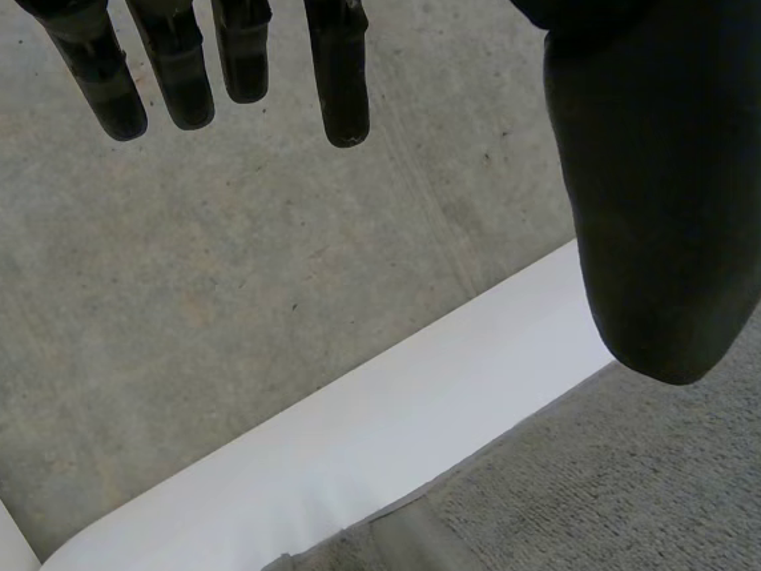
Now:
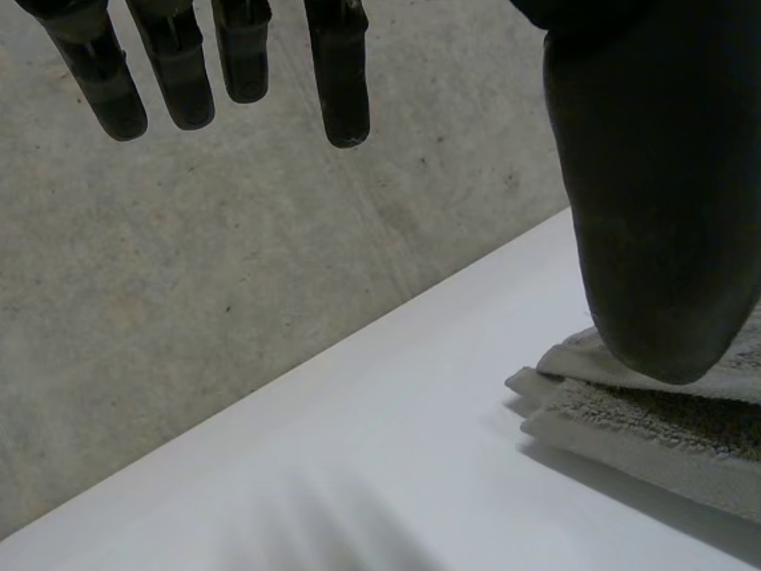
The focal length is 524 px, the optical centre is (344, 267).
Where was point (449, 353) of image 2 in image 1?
[528, 352]
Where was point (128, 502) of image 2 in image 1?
[206, 495]
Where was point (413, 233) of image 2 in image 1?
[477, 230]
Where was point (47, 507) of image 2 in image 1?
[124, 498]
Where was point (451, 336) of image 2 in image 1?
[528, 334]
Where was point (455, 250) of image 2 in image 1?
[520, 247]
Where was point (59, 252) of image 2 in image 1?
[134, 251]
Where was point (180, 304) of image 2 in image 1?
[248, 301]
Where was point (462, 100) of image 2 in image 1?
[526, 93]
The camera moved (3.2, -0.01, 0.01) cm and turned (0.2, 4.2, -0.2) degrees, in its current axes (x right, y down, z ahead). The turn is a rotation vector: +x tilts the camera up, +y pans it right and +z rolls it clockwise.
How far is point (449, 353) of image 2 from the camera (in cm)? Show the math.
In image 1: (528, 352)
Lens distortion: small
Without the rotation = (528, 352) rotated by (-0.2, -4.2, 0.2) degrees = (486, 353)
Disparity in x = 486 − 449 = 37 px
Pixels from centre = 486 − 344 = 142 px
Depth = (focal length × move right − pixels from centre × move ahead) ÷ disparity = (524 × 3.2 − 142 × 0.01) ÷ 37 = (1676.8 − 1.42) ÷ 37 = 1675.38 ÷ 37 = 45.3 cm
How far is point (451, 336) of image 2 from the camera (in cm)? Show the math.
In image 1: (528, 334)
Lens distortion: small
Without the rotation = (528, 334) rotated by (-0.2, -4.2, 0.2) degrees = (486, 335)
Disparity in x = 486 − 451 = 35 px
Pixels from centre = 486 − 344 = 142 px
Depth = (focal length × move right − pixels from centre × move ahead) ÷ disparity = (524 × 3.2 − 142 × 0.01) ÷ 35 = (1676.8 − 1.42) ÷ 35 = 1675.38 ÷ 35 = 47.9 cm
